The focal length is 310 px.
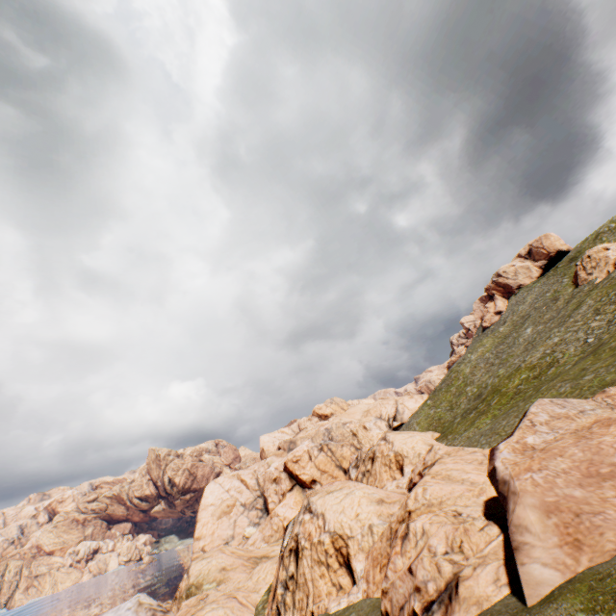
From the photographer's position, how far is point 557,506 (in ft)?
25.9

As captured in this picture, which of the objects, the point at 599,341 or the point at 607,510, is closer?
the point at 607,510

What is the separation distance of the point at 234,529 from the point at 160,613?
232 ft

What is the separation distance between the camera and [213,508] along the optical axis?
77625 mm

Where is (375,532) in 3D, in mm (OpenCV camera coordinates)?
(4055, 13431, 18406)

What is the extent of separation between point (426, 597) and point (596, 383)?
75.0 feet

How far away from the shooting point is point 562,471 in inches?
381

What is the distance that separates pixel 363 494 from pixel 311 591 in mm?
6442

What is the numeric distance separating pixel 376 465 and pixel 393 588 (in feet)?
78.9

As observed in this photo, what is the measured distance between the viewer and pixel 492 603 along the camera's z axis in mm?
7875

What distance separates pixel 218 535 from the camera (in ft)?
239

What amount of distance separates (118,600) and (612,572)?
10996 cm

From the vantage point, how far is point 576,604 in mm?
5020

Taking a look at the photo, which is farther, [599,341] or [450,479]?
[599,341]

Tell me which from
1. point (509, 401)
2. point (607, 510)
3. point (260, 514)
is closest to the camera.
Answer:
point (607, 510)

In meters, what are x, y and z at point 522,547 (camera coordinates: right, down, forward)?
(5.37, 6.00, 7.73)

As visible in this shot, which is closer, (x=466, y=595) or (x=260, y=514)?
(x=466, y=595)

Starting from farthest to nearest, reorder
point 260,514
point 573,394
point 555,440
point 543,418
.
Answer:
point 260,514 > point 573,394 > point 543,418 > point 555,440

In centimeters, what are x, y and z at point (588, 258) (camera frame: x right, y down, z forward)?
(6058, -1070, 6650)

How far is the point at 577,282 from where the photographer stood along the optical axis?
66750 millimetres

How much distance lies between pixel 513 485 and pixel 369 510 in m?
13.6

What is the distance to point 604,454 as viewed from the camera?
9.79 meters

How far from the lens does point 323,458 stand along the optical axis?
72125 millimetres
